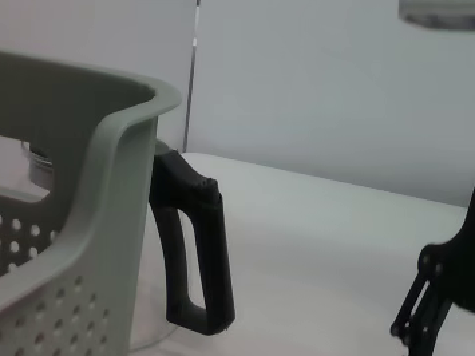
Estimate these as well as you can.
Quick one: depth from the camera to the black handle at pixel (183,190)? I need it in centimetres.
47
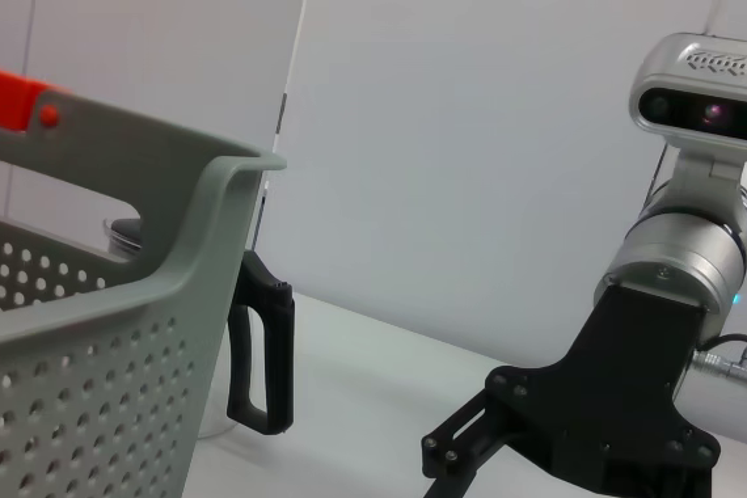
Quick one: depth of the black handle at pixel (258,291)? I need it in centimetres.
46
